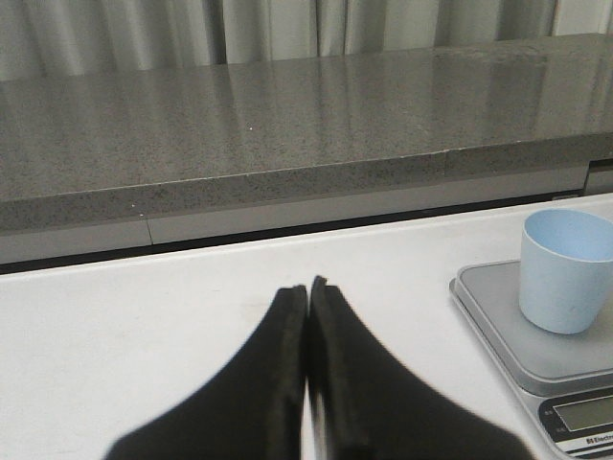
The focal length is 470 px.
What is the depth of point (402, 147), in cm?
59.8
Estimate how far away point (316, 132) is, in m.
0.66
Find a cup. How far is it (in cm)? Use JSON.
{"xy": [568, 269], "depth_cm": 34.7}
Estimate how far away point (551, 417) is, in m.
0.35
